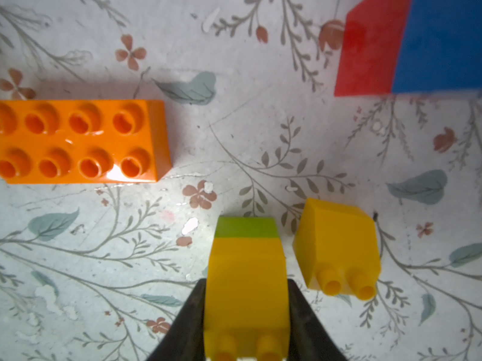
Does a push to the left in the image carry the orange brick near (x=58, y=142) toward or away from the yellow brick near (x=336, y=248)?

away from

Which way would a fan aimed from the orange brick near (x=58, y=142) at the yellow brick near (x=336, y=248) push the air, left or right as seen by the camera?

right

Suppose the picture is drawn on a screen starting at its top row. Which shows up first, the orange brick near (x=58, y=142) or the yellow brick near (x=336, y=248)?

the orange brick

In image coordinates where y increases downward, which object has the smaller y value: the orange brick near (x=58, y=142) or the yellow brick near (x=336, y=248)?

the orange brick

